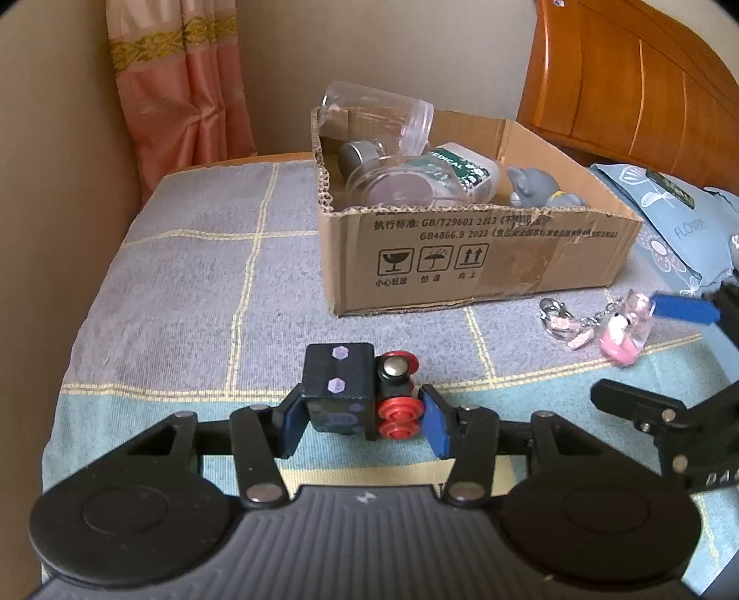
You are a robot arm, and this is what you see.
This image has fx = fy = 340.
- The bed @ (185,277) or the toy train @ (358,393): which one is nearer the camera? Reply in plain English.
- The toy train is the nearer one.
- what is distance of the cardboard box @ (485,259) to the camera
Reply in plain English.
- Looks like 7.9 in.
- What's the camera's distance to the spot at pixel (355,61)? Reply in plain English.
- I'd estimate 27.1 in.
